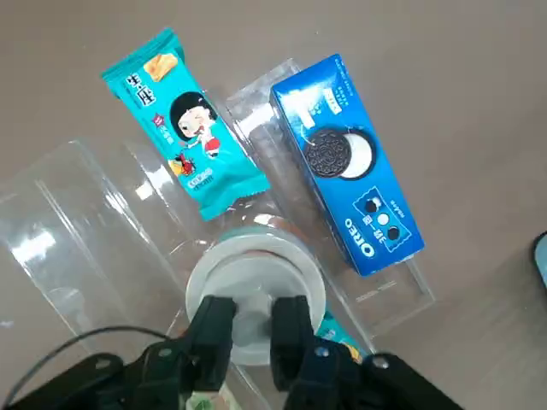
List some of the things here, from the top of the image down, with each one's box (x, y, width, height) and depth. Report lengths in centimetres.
1. teal snack packet: [102, 28, 167, 192], 21.5 cm
2. blue Oreo box: [271, 55, 153, 221], 26.3 cm
3. clear plastic tray: [0, 61, 432, 348], 34.9 cm
4. teal snack packet: [317, 310, 49, 54], 23.8 cm

